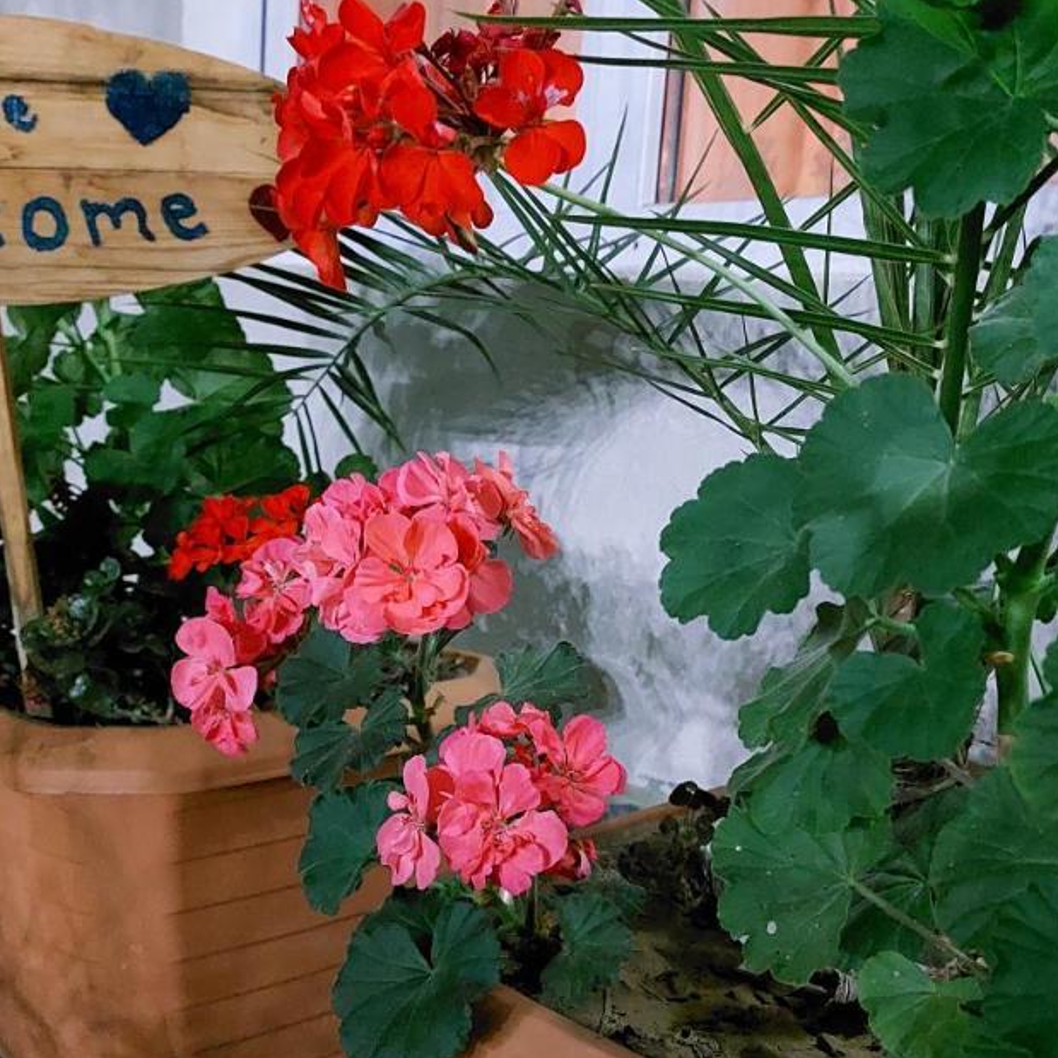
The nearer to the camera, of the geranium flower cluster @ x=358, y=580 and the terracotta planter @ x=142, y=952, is the geranium flower cluster.
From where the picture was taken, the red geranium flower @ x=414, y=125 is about 24.4 inches away.
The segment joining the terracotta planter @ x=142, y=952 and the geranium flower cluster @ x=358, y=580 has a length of 14.3 inches.
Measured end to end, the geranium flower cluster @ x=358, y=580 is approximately 6.9 inches.
